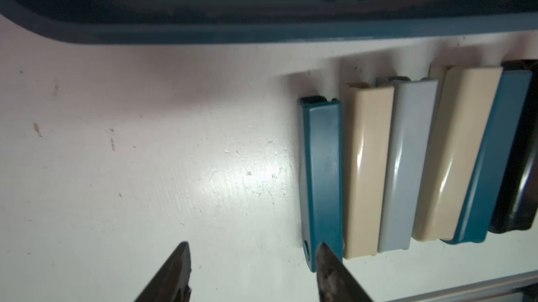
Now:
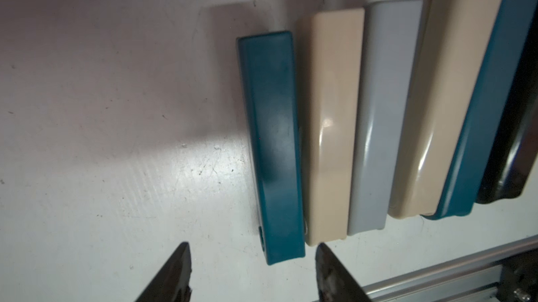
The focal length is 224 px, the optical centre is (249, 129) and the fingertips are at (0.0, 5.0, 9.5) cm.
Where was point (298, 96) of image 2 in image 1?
[343, 146]
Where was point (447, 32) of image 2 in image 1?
[458, 100]
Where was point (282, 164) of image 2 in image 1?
[328, 192]
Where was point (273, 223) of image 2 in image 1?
[318, 238]
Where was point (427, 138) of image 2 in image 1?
[444, 175]
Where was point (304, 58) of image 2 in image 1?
[348, 117]
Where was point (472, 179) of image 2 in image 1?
[485, 210]
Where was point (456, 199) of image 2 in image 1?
[471, 227]
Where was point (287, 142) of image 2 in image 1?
[333, 177]
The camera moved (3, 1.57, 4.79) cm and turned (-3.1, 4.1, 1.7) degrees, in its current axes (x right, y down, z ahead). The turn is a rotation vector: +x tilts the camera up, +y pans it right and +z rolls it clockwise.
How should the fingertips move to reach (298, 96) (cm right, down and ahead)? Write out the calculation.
Match in image 1: (343, 146)
Lens distortion: small, but non-square pixels can throw off triangulation
Depth by eye ≈ 12.6 cm
Right of the camera ≈ 2.8 cm
Down from the camera ≈ -1.7 cm
From the fingertips = (right, down, depth) - fingertips = (2.8, -1.7, 12.6) - (0.0, 5.0, 9.5) = (2.8, -6.7, 3.1) cm
Between the fingers? no
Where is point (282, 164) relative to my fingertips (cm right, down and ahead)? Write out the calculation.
Match in image 1: (328, 192)
Lens distortion: small
With the camera's turn undone = (328, 192) rotated by (3.1, -4.1, -1.7) degrees = (311, 176)
Parallax in x = 311 - 282 = 29 px
Pixels from centre = 311 - 249 = 62 px
Depth = (focal length × move right - pixels from centre × move ahead) / parallax = (224 × 3 - 62 × 4.79) / 29 = (672 - 296.98) / 29 = 375.02 / 29 = 12.9 cm
Right of the camera ≈ 1.9 cm
Down from the camera ≈ 1.8 cm
From the fingertips = (right, down, depth) - fingertips = (1.9, 1.8, 12.9) - (0.0, 5.0, 9.5) = (1.9, -3.2, 3.4) cm
Between the fingers? no
